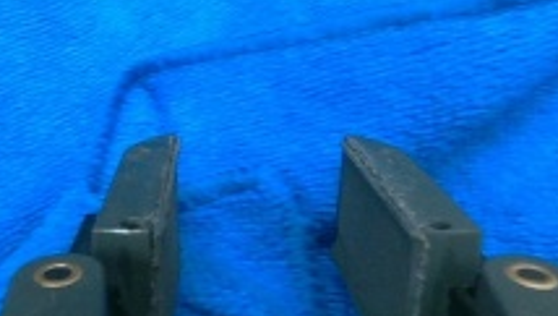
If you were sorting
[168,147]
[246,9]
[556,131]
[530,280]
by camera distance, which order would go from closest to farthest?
[530,280]
[168,147]
[556,131]
[246,9]

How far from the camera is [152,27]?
14.0 centimetres

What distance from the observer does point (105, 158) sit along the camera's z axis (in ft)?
0.367

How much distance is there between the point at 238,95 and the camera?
0.399 feet

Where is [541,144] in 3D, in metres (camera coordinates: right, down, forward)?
(0.051, -0.003, 0.119)

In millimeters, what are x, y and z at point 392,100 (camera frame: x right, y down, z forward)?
(22, -12, 119)

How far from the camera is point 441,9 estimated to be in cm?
13.9

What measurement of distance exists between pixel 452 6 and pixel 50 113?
0.316ft

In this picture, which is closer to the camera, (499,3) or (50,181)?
(50,181)

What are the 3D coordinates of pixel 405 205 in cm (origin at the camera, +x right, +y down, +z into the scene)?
(1.7, 0.6, 8.0)

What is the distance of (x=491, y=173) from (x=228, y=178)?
0.051 m

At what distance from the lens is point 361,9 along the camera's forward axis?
141mm

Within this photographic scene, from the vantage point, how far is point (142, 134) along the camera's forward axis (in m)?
0.116

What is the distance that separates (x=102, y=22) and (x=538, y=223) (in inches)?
4.22

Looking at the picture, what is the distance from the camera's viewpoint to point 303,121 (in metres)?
0.116

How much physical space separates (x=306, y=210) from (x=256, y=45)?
45mm

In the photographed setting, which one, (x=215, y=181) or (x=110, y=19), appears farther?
(x=110, y=19)

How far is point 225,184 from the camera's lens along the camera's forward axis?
10.6cm

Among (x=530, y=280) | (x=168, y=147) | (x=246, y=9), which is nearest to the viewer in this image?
(x=530, y=280)

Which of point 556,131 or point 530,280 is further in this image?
point 556,131

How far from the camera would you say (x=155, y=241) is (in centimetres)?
7.3

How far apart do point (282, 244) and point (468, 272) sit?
1.37 inches
